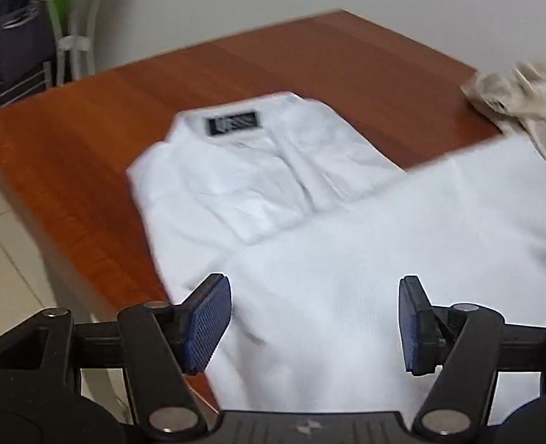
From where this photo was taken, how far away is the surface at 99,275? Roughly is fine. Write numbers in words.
Thirteen inches

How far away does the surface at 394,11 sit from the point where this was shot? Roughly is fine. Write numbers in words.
Thirty inches

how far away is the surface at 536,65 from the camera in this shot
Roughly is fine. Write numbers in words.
Twenty-four inches

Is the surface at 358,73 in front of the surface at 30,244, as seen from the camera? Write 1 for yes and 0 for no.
1

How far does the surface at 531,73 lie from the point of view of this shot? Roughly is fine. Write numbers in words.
Twenty-three inches

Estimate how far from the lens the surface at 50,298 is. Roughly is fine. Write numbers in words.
Forty-six inches

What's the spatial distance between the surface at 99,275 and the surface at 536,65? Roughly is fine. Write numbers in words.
Twenty-six inches

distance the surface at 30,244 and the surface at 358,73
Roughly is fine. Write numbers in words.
Forty-four inches

